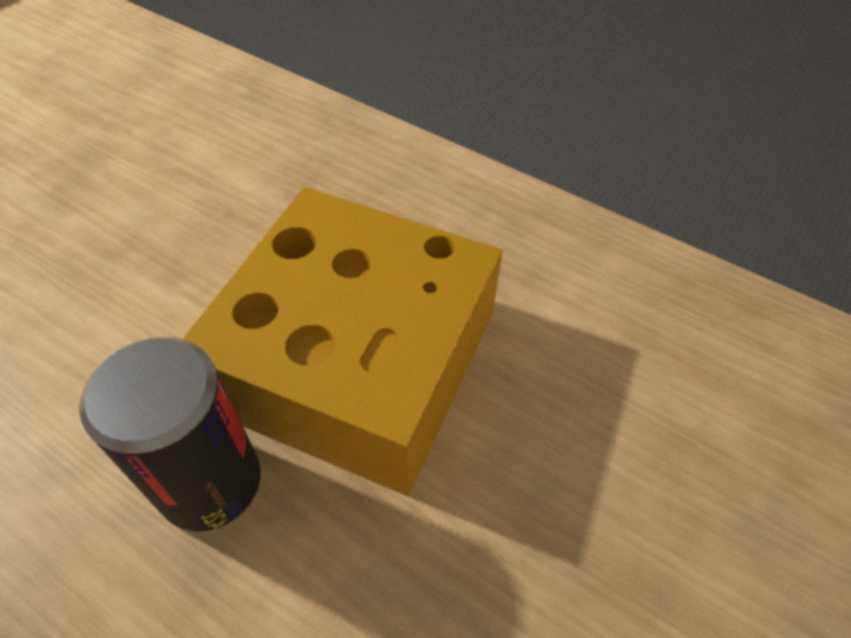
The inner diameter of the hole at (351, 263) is 0.026 m.
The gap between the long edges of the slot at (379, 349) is 0.015 m.
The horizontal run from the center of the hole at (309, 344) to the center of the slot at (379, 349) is 0.042 m.
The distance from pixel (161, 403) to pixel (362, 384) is 0.110 m.
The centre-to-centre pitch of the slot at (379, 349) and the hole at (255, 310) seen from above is 0.084 m.
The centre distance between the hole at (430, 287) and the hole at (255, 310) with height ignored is 0.112 m.
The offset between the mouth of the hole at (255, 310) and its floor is 0.018 m.
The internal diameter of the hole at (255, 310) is 0.029 m.
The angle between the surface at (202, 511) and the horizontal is 90°.
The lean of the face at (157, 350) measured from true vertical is 90°.
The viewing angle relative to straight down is 36°.
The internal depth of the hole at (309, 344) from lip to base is 0.010 m.
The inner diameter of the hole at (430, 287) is 0.010 m.
